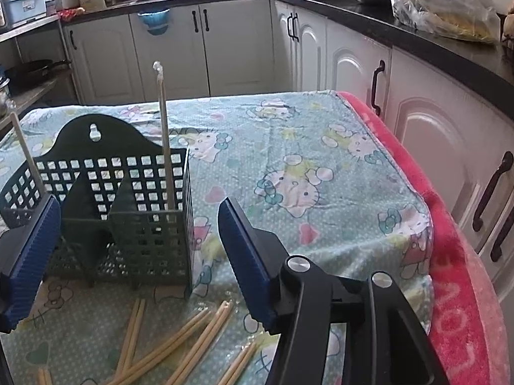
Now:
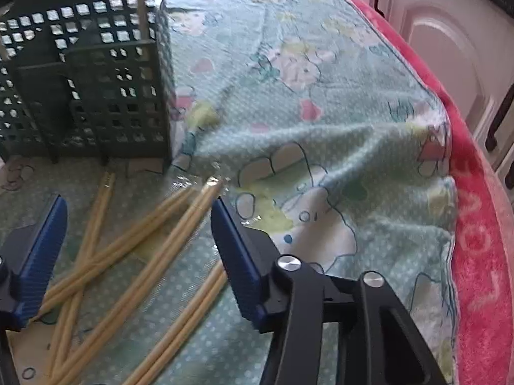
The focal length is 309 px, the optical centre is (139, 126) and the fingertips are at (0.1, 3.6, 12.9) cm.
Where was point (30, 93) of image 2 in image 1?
[73, 236]
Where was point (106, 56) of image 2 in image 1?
[142, 219]
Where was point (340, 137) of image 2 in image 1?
[331, 261]
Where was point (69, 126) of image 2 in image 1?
[102, 254]
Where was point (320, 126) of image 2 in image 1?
[315, 251]
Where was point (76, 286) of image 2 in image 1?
out of view
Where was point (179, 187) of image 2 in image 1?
[199, 311]
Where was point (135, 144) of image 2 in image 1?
[161, 276]
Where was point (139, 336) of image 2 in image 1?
out of view
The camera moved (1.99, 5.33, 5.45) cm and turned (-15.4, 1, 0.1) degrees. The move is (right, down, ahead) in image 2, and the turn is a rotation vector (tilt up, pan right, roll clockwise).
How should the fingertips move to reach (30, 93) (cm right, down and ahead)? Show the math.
In image 1: (73, 236)
Lens distortion: too large to triangulate
Depth ≈ 22.8 cm
Right of the camera ≈ -8.4 cm
Down from the camera ≈ -2.6 cm
Offset = (right, down, depth) − fingertips = (-8.4, -2.6, 22.8) − (0.1, 3.6, 12.9) = (-8.5, -6.2, 9.9) cm
Would closing now pinch that exact spot? no
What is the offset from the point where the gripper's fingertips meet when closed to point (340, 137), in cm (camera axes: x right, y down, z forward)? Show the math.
In image 1: (331, 261)
Lens distortion: too large to triangulate
Depth ≈ 20.9 cm
Right of the camera ≈ 16.2 cm
Down from the camera ≈ 0.9 cm
Offset = (right, down, depth) − fingertips = (16.2, 0.9, 20.9) − (0.1, 3.6, 12.9) = (16.1, -2.7, 8.0) cm
Would closing now pinch that exact spot? no
